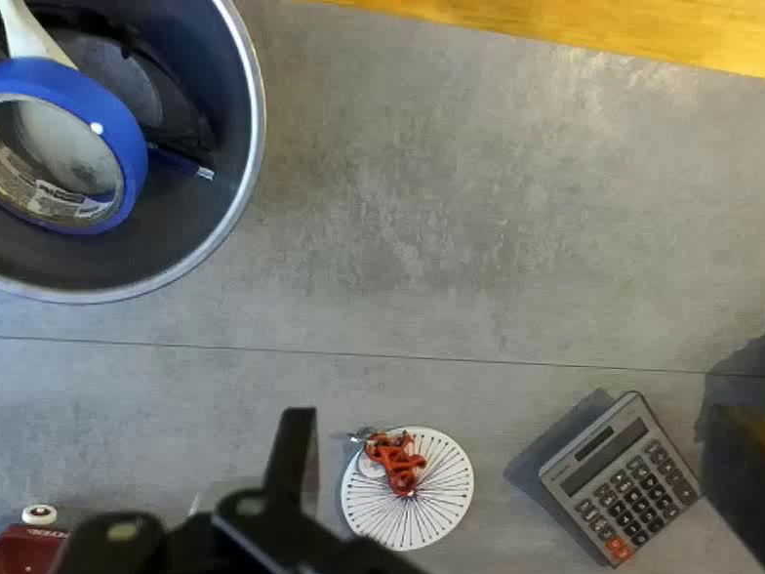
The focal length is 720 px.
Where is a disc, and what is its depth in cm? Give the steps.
Location: (420, 518)
Endpoints: (351, 526), (464, 452)
Apparent size = sqrt((464 - 351)**2 + (526 - 452)**2) = 135 px
Physical size ~ 10.3 cm
Depth = focal length * physical size / apparent size = 720 * 10.3 / 135 = 54.9 cm
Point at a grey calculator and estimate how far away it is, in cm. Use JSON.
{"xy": [622, 479], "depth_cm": 57.2}
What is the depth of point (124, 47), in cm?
40.6
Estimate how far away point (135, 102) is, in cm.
42.2
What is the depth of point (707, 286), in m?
0.554
